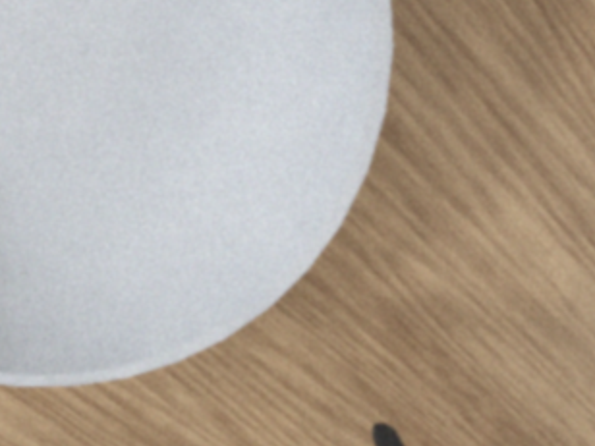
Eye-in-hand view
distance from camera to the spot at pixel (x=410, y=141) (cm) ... 17
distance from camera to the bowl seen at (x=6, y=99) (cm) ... 14
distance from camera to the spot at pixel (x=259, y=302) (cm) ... 14
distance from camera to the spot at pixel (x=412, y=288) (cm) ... 19
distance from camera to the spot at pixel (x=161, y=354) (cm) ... 14
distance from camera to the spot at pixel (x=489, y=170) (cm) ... 17
